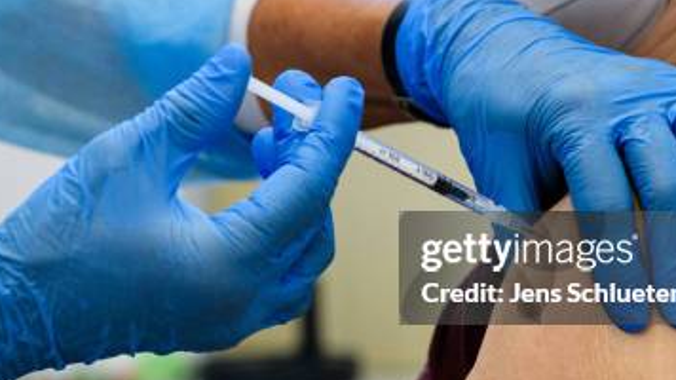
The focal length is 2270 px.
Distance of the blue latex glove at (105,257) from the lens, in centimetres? The camera is 77.4 cm from the blue latex glove at (105,257).
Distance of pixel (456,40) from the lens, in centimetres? The camera is 87.5 cm from pixel (456,40).
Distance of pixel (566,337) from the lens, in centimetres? The camera is 73.8 cm from pixel (566,337).
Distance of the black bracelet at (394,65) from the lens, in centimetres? The camera is 95.8 cm from the black bracelet at (394,65).
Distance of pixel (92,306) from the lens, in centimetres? The camera is 78.0 cm from pixel (92,306).
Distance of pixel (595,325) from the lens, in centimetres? The camera is 73.7 cm from pixel (595,325).
